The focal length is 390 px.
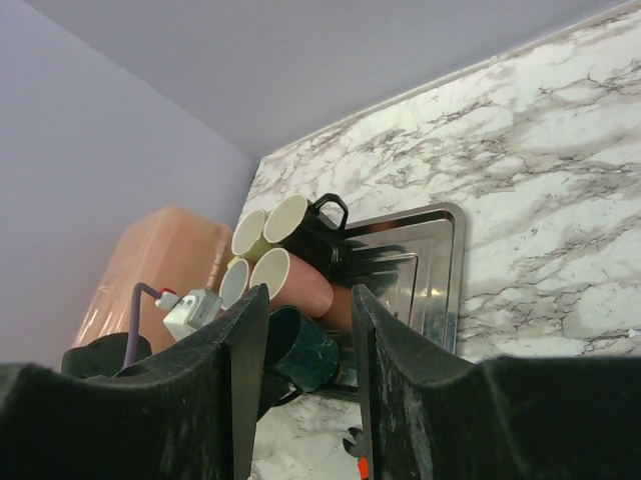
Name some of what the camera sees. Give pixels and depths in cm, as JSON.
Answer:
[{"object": "green mug", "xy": [305, 350], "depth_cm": 47.4}]

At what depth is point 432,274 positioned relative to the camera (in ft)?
1.588

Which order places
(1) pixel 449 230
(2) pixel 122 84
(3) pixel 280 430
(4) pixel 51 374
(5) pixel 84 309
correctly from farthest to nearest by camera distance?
(2) pixel 122 84, (5) pixel 84 309, (3) pixel 280 430, (1) pixel 449 230, (4) pixel 51 374

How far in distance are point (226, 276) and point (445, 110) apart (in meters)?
0.427

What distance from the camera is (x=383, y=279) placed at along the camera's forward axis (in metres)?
0.535

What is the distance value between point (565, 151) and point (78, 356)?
525 millimetres

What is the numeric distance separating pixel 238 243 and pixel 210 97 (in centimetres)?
40.7

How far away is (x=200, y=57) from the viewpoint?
2.463 feet

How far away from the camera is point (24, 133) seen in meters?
0.690

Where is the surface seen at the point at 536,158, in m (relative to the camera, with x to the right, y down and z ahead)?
(0.249, -0.099, 0.456)

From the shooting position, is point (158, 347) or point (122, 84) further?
point (122, 84)

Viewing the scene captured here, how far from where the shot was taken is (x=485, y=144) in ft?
1.702

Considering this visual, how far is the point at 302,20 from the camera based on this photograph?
0.622 m

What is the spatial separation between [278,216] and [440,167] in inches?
9.52

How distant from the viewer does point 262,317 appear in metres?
0.138

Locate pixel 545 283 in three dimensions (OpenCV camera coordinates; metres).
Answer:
(0.221, 0.041, 0.388)

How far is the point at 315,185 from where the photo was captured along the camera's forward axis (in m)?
0.755

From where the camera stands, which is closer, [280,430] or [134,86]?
[280,430]
